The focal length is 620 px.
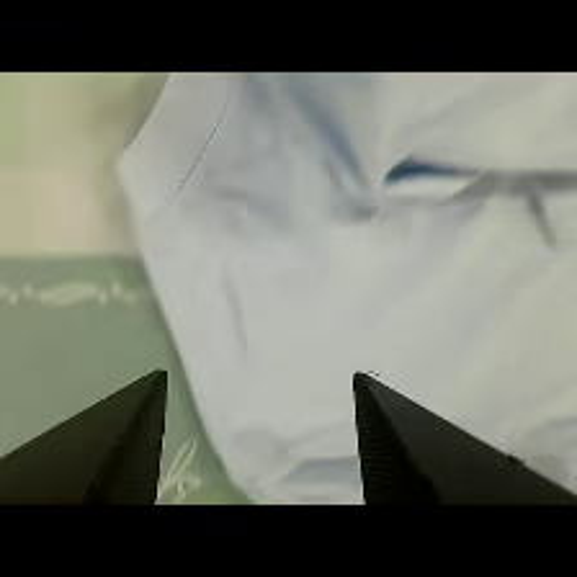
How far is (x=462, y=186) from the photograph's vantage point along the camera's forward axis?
0.954ft

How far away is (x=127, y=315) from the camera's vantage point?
27.0 cm

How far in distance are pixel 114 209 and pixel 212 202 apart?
0.131 feet

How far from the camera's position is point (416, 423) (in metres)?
0.094

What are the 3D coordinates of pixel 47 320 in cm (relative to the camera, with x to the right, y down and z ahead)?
(-9.3, 0.9, 26.1)

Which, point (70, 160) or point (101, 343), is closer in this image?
point (70, 160)

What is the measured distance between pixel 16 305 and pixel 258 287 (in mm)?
103

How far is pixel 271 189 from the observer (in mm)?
264

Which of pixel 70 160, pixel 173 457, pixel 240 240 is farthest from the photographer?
pixel 173 457

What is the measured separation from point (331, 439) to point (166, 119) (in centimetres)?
19.0

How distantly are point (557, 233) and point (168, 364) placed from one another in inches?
8.21

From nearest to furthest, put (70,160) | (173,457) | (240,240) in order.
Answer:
(70,160) < (240,240) < (173,457)

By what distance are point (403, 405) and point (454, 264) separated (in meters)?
0.222

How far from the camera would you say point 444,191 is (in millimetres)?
289

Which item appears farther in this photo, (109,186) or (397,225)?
(397,225)

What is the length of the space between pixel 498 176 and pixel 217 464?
201mm

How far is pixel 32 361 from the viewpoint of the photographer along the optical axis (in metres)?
0.267

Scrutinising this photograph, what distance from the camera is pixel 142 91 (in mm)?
235

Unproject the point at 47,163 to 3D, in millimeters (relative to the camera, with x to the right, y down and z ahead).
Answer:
(-84, -52, 236)

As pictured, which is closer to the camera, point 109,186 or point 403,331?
point 109,186

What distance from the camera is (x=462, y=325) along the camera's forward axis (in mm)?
328

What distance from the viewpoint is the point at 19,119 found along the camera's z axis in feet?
0.746

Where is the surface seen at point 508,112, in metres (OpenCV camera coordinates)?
(0.109, -0.085, 0.281)
